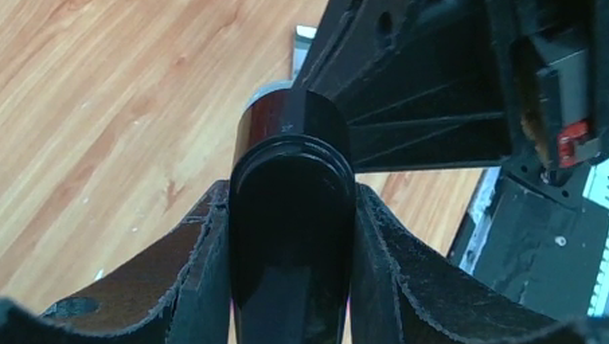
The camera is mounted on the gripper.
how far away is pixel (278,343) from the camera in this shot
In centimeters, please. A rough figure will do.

14 centimeters

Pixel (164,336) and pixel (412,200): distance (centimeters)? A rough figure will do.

42 centimeters

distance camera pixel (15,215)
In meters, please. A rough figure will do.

0.40 meters

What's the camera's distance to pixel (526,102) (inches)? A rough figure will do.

6 inches

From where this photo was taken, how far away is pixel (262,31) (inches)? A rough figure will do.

19 inches

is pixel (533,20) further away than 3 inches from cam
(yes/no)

yes

